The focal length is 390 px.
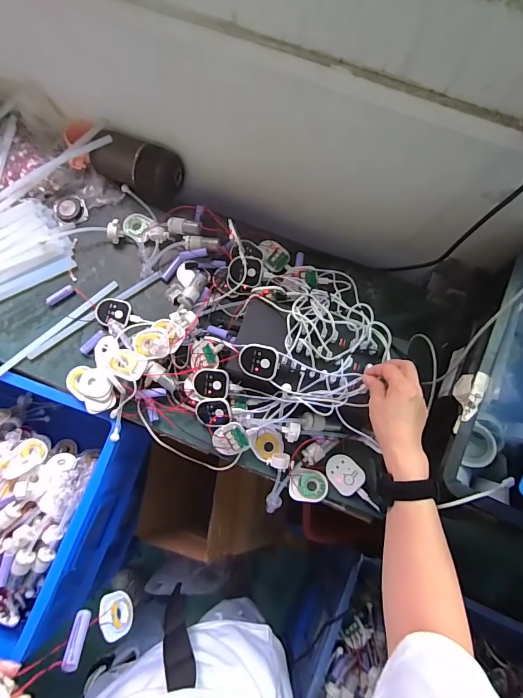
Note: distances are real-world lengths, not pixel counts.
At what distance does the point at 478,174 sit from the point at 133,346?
562 mm

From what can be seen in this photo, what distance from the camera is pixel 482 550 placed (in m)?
1.114

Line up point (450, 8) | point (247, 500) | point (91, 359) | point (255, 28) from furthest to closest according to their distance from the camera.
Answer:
point (247, 500)
point (91, 359)
point (255, 28)
point (450, 8)

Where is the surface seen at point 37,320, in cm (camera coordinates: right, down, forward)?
(-39.2, -5.0, 67.4)

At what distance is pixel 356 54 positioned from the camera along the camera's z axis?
440 millimetres

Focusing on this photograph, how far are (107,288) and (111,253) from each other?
7.5 centimetres

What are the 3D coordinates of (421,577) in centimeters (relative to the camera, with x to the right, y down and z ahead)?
(16.3, 23.3, 39.8)

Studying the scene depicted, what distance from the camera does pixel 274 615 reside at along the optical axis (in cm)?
113.8

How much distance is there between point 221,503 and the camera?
2.537ft

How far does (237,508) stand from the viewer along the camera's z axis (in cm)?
81.6

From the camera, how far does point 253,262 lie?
0.646 meters

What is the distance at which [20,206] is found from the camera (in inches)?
27.04

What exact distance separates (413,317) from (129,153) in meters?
0.564

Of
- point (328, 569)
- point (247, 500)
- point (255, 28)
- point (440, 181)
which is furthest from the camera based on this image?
point (328, 569)

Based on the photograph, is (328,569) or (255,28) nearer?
(255,28)

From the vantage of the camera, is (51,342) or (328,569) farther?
(328,569)

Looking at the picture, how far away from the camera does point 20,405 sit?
0.837 metres

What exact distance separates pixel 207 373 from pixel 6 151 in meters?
0.553

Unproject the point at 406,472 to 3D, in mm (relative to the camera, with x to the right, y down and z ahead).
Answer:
(161, 136, 432)

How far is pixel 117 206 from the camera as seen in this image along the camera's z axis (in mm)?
720

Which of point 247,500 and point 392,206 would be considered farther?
point 247,500

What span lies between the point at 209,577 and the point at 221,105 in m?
1.093

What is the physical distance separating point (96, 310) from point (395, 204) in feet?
1.754
